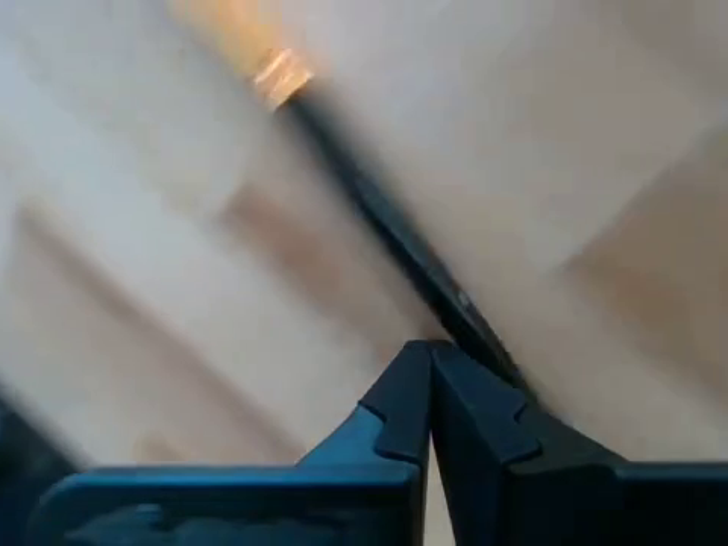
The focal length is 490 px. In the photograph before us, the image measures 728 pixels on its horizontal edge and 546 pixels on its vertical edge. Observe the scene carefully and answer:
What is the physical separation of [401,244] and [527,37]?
4.6cm

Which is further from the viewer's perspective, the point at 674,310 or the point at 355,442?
the point at 674,310

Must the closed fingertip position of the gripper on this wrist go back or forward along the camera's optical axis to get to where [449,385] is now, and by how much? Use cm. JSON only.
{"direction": "back", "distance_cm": 2.8}

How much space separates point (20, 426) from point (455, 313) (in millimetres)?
190

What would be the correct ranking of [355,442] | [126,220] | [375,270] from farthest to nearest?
[126,220] > [375,270] > [355,442]

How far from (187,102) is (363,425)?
0.085 meters

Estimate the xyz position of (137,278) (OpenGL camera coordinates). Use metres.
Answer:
(-0.065, -0.002, -0.143)

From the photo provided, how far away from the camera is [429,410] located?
7.4 centimetres

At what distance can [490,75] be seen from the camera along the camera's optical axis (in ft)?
0.279

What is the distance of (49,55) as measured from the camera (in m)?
0.124

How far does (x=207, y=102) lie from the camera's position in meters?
0.111

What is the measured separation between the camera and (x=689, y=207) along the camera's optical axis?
0.080 metres

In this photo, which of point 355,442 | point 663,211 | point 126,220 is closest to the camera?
point 355,442

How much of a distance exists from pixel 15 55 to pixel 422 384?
132 millimetres

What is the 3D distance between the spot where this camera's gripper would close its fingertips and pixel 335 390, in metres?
0.033

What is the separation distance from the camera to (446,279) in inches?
4.04

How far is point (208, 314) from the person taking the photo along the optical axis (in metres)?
0.137

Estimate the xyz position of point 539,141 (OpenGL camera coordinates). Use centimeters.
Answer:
(3.1, 2.3, -8.6)

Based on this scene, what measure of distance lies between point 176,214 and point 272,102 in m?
0.042

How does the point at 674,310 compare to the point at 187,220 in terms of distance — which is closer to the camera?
the point at 674,310

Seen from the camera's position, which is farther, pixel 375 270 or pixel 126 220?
pixel 126 220

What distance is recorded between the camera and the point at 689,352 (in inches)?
3.51

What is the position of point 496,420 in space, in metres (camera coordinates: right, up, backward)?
(0.018, -0.020, -0.066)

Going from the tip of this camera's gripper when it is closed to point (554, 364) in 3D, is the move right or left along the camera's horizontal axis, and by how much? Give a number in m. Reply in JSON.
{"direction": "right", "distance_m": 0.024}

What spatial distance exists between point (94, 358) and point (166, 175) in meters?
0.079

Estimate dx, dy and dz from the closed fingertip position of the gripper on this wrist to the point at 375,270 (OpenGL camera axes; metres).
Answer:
(-0.013, 0.019, -0.001)

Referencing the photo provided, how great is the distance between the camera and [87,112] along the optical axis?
126 mm
